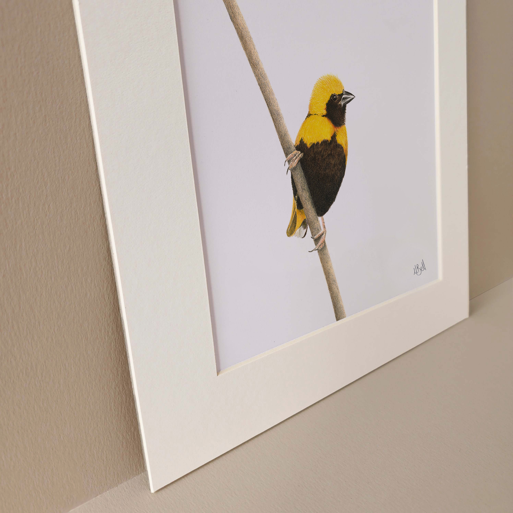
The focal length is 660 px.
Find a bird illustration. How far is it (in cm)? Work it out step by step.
Pixel: (320, 153)
Edges: (311, 250), (333, 75)
Apparent span = √((333 − 311)² + (250 − 75)²) = 176 px
True span ≈ 11.5 cm
Depth = focal length × true span / apparent span = 660 × 11.5 / 176 = 43.1 cm
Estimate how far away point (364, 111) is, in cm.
44.8
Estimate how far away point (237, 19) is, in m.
0.380
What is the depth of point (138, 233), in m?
0.352
